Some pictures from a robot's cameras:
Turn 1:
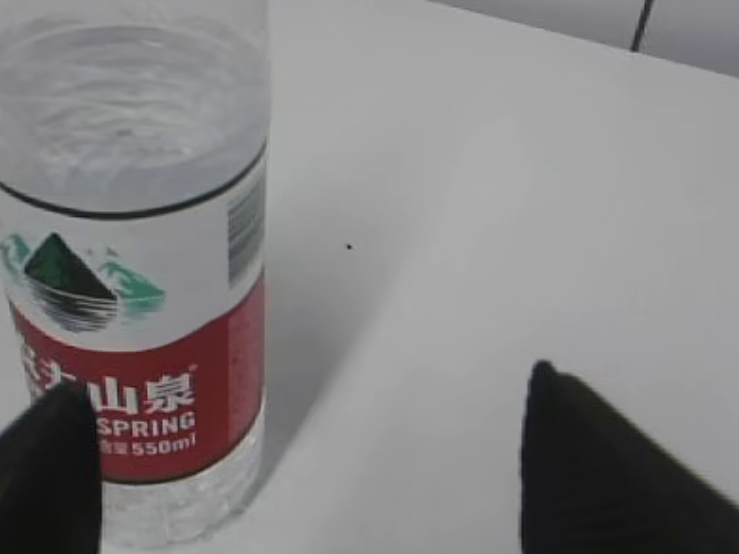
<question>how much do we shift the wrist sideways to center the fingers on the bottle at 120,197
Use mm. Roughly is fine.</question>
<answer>Estimate: 35 mm to the left.</answer>
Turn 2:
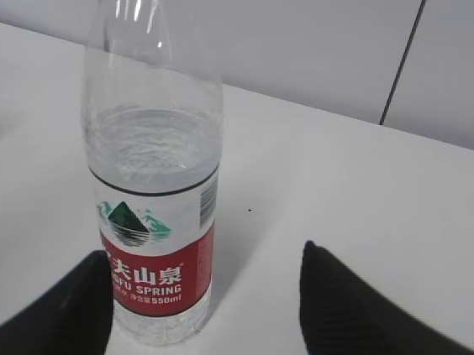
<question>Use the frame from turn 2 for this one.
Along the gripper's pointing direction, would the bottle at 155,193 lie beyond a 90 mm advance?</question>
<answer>No</answer>
